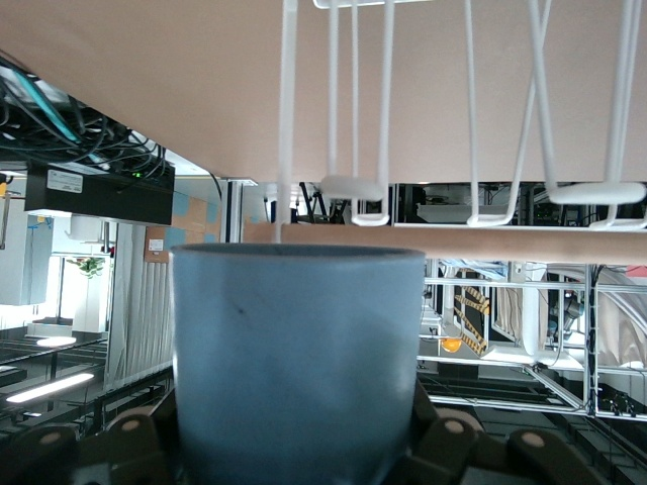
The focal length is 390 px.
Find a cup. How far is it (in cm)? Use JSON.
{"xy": [299, 359], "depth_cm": 9.2}
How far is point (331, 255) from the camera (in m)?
0.132
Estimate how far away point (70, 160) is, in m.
0.524
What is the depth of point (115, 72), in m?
0.380
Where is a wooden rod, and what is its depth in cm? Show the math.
Pixel: (526, 243)
Endpoints: (463, 258), (464, 229)
Size in the image = √((464 − 463)² + (258 − 229)²) = 29 px
Real size ≈ 1.2 cm
Distance from the camera = focal length × real size ÷ size in the image = 390 × 1.2 ÷ 29 = 16.1 cm
